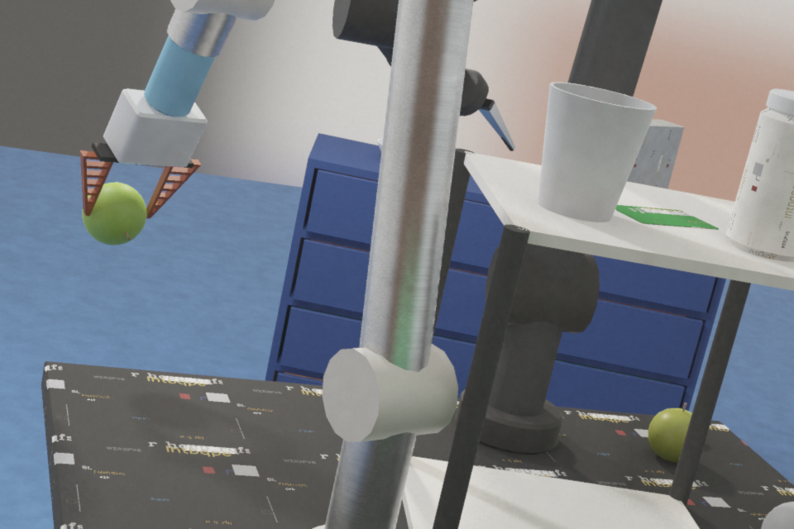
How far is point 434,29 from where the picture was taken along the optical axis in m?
0.991

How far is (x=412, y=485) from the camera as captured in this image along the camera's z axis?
1.300 m

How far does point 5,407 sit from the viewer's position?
126.31 inches

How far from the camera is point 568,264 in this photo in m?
1.417

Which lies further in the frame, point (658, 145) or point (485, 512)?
point (658, 145)

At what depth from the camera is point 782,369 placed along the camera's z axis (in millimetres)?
4831

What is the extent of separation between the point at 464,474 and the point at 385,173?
0.242 meters

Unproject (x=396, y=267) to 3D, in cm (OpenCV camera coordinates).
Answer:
(0.0, 0.2, 102.0)

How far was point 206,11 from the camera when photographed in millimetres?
1245

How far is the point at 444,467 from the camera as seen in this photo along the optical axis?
1356mm

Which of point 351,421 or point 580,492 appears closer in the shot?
point 351,421

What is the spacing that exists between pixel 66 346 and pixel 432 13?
2834 millimetres

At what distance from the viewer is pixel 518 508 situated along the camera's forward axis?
1.300 meters

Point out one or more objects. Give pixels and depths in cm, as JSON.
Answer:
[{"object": "cup", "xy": [590, 150], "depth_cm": 107.2}]

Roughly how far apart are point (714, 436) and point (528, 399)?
0.981 ft

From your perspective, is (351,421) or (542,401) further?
(542,401)

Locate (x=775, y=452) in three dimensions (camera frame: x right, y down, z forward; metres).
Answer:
(1.102, 0.548, 3.996)

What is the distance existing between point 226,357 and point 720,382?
257.8 cm
